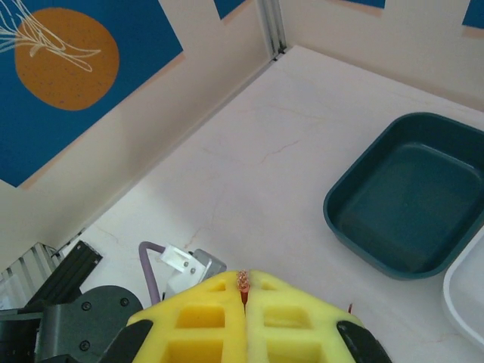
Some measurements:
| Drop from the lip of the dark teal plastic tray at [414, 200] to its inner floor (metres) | 0.062 |
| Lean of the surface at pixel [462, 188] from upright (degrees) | 89 |
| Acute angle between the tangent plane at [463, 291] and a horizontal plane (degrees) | 3 |
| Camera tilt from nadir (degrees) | 35 |
